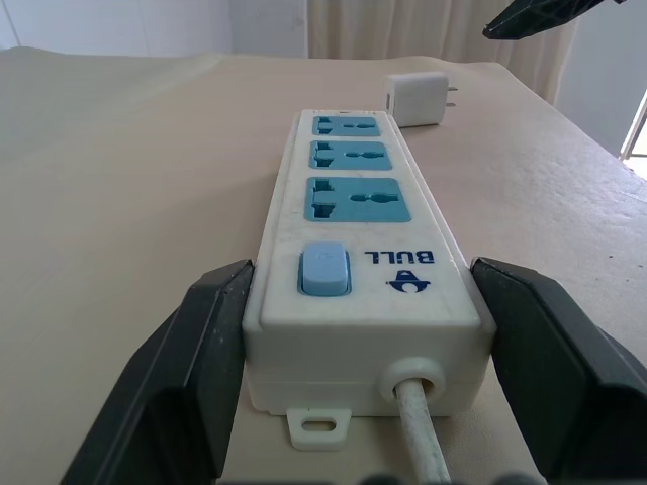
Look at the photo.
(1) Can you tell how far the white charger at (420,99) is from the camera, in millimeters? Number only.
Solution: 303
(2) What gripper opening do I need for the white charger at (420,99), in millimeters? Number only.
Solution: 47
